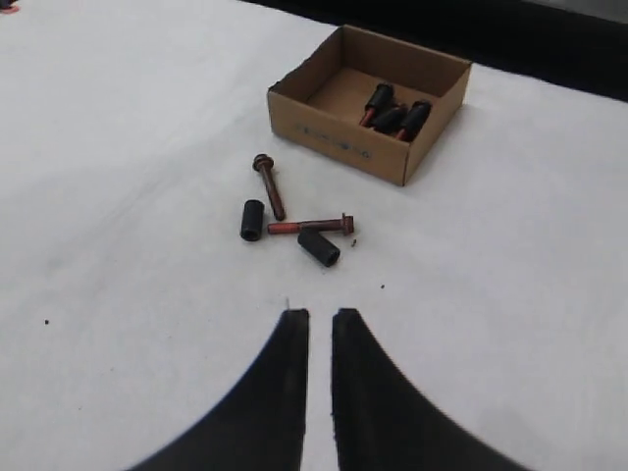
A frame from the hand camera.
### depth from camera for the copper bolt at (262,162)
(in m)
0.442m

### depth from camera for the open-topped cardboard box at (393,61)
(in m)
0.529m

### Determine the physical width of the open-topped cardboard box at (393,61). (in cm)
15.8cm

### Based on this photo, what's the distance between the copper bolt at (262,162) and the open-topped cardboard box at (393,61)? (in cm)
20.1cm

